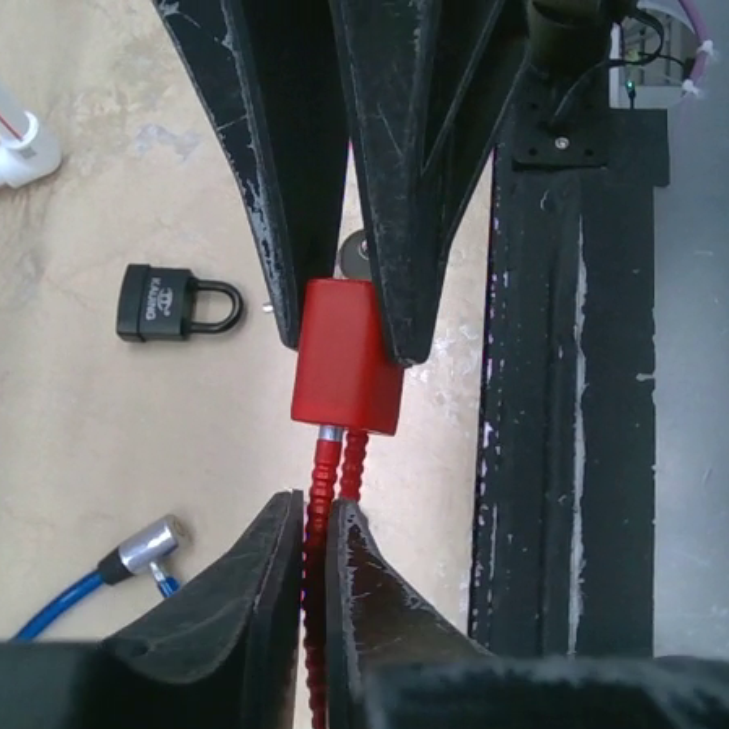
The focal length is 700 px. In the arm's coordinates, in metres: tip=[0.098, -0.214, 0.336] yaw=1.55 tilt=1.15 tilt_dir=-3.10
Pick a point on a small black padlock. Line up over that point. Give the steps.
Small black padlock: at (158, 293)
Where the gripper would land: (406, 580)
Gap right in the image ≈ -0.172 m
Gap up in the image ≈ 0.200 m
Image right, in the arm's axes = (cos(yaw), sin(yaw)) = (cos(1.55), sin(1.55)) = (0.021, 1.000)
Image up, in the arm's axes = (-sin(yaw), cos(yaw)) = (-1.000, 0.021)
Move = gap right * image right + gap up * image up = -0.172 * (0.021, 1.000) + 0.200 * (-1.000, 0.021) = (-0.204, -0.168) m
Target = tip + move = (0.098, -0.214) + (-0.204, -0.168) = (-0.106, -0.382) m
Length of the move = sqrt((-0.204)^2 + (-0.168)^2) = 0.264 m
Already lined up (within 0.02 m)? 0.264 >= 0.02, so no
